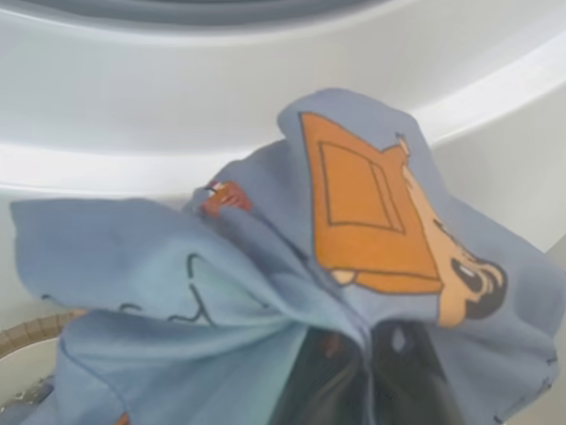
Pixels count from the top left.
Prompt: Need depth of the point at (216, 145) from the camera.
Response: about 10.0 in

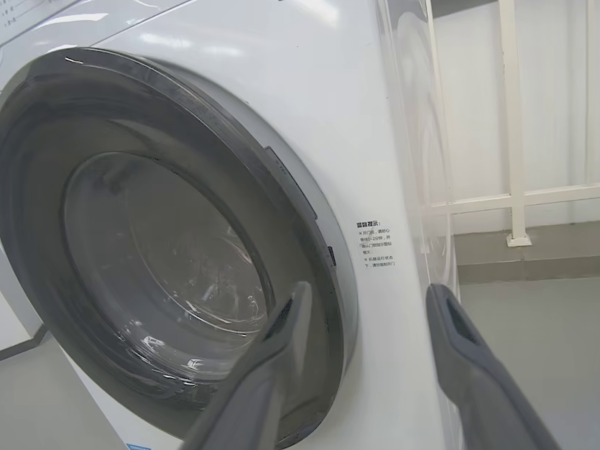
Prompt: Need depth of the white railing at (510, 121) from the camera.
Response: about 34.5 in

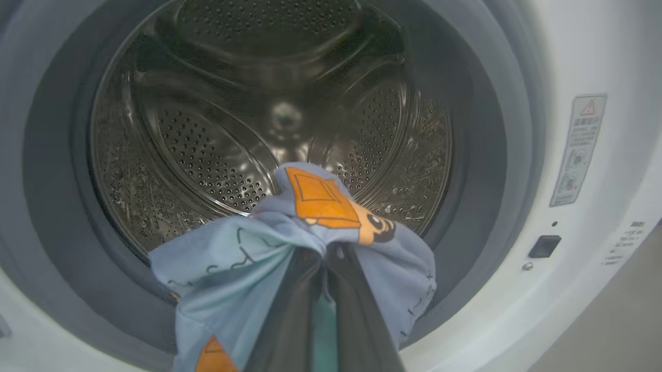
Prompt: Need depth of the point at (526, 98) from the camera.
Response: about 5.0 in

